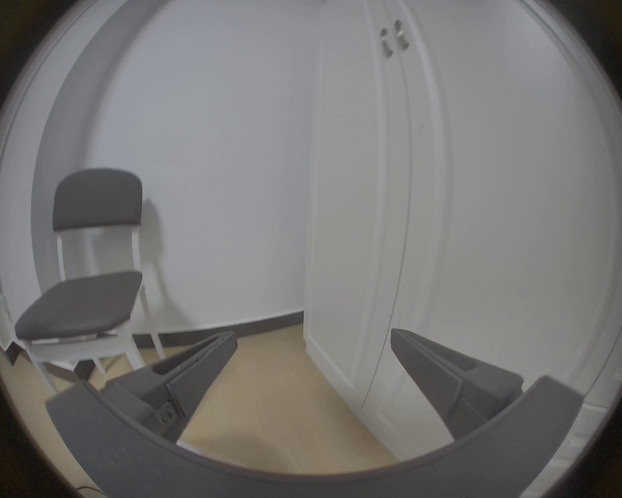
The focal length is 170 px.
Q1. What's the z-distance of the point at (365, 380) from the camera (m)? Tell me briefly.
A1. The point at (365, 380) lies at roughly 0.368 m from the camera.

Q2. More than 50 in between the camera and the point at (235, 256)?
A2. No.

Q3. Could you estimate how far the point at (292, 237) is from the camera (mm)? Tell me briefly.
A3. The camera is separated from the point at (292, 237) by 829 mm.

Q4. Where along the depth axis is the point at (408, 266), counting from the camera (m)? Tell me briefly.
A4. The z-distance from the camera to the point at (408, 266) is 0.272 m.

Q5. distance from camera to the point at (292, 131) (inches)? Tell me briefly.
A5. The distance from the camera to the point at (292, 131) is 28.0 in.

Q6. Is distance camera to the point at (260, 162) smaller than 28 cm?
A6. No.

